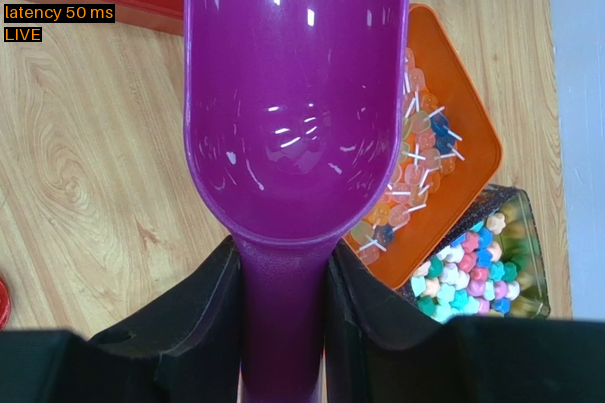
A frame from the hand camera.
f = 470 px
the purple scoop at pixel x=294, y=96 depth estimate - 5 inches
